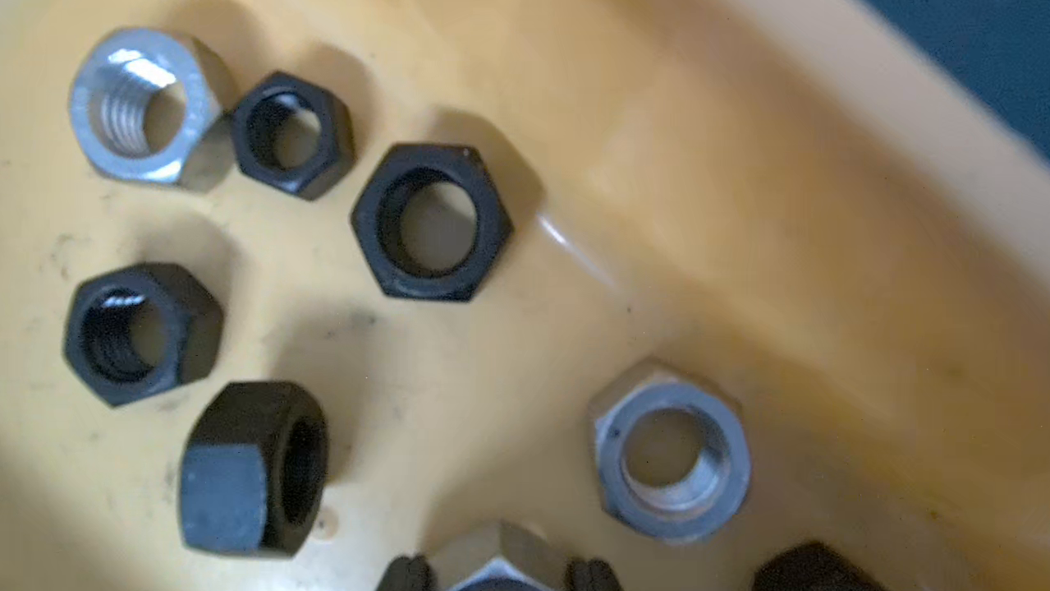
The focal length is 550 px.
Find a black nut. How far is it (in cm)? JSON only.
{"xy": [253, 467], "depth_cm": 7.5}
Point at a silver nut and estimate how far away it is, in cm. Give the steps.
Position in the image: (680, 511)
Endpoints: (596, 462), (746, 439)
Span in the image = √((746 - 596)² + (462 - 439)²) = 152 px
Physical span ≈ 2.3 cm
Distance from the camera = focal length × physical span / span in the image = 550 × 2.3 / 152 = 8.3 cm
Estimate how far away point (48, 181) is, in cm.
10.3
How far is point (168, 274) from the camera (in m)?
0.09
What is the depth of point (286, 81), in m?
0.09
